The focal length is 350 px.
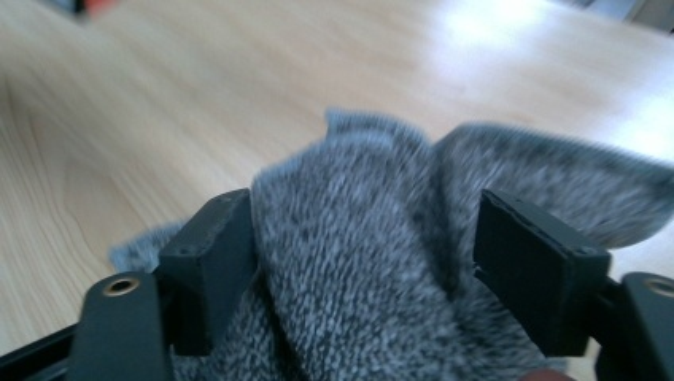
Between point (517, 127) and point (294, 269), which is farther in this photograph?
point (517, 127)

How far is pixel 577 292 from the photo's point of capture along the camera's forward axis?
0.07 metres

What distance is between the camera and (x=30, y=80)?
230mm

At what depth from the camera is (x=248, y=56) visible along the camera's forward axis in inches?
10.45

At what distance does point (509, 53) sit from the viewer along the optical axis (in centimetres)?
29.0

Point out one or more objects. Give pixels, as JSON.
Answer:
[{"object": "cloth", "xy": [374, 197]}]

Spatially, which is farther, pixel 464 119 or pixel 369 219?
pixel 464 119

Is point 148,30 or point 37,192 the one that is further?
point 148,30

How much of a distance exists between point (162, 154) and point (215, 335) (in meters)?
0.15

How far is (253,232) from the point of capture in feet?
0.33

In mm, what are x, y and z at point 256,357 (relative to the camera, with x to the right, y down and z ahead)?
(-21, 45, 92)

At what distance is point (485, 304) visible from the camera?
0.10 metres

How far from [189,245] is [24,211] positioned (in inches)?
5.73

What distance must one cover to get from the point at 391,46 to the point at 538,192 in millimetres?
185

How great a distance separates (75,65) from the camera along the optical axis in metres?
0.24

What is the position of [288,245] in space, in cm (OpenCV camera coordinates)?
(-1.5, 1.7, 10.8)

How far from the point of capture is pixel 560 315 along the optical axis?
0.07 meters

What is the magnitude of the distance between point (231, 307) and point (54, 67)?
26.3 cm
